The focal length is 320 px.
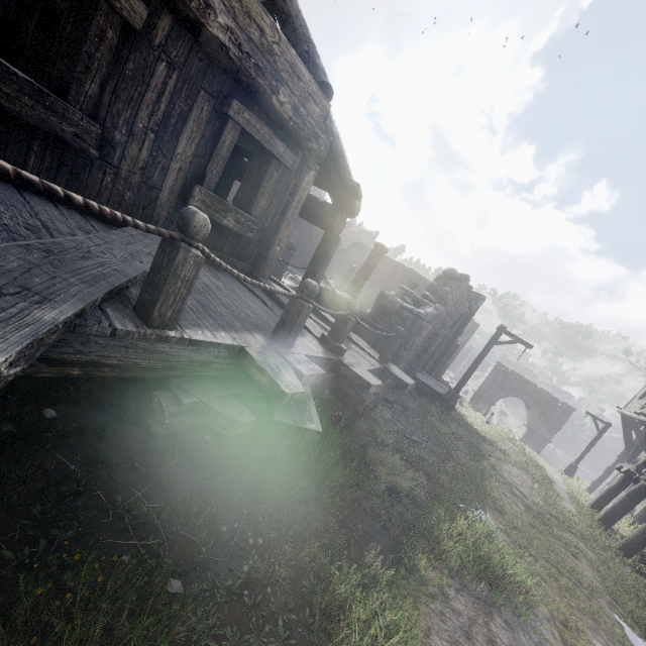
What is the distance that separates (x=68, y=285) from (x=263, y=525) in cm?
336

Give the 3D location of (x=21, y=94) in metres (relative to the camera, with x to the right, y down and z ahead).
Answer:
(-2.47, -1.87, 2.64)

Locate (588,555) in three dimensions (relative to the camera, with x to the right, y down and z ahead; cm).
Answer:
(706, 618, 858)

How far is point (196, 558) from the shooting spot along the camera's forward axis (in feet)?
10.1

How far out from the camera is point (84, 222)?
3.11 meters

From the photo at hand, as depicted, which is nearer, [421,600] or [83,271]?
[83,271]

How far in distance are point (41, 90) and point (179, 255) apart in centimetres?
227

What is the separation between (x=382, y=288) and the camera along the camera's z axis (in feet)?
129

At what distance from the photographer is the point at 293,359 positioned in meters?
3.28

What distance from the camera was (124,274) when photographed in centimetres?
234

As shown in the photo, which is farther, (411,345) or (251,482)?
(411,345)

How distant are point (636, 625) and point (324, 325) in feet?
28.4

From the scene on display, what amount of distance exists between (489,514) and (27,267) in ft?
29.2

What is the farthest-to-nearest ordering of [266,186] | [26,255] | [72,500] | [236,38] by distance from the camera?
[266,186]
[236,38]
[72,500]
[26,255]

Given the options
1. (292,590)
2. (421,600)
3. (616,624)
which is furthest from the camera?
(616,624)

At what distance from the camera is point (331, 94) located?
5043 millimetres

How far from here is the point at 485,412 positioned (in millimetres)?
27844

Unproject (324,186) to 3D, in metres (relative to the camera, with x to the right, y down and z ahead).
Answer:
(0.04, -3.16, 7.47)

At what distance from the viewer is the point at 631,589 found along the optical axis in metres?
7.76

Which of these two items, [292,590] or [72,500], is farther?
[292,590]

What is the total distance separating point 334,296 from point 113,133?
268 inches

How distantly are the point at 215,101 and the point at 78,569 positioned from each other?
4.79m

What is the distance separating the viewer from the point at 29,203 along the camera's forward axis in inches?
106
